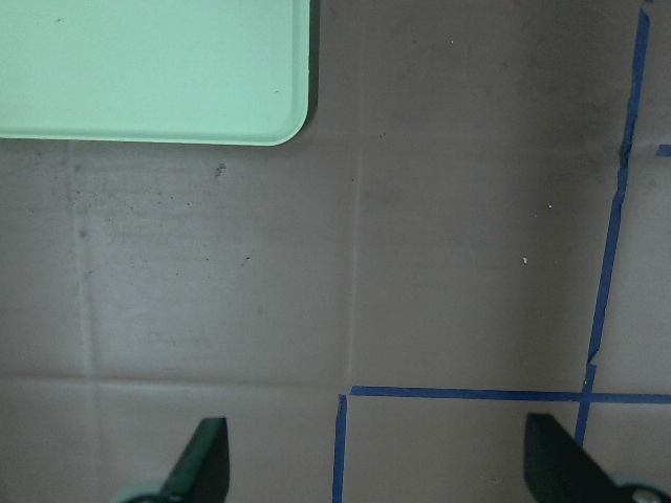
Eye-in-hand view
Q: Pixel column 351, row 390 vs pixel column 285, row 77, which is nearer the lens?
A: pixel column 285, row 77
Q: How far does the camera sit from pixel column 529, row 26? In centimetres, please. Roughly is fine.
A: 40 cm
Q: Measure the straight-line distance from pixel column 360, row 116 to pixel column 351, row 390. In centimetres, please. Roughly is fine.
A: 25 cm
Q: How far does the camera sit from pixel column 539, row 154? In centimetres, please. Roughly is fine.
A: 42 cm
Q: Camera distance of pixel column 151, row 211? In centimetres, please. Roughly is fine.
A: 43 cm
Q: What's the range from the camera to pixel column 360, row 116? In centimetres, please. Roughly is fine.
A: 42 cm
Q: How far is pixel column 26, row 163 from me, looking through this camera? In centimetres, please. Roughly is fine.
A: 43 cm
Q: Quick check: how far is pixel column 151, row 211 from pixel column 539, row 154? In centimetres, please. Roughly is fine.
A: 34 cm
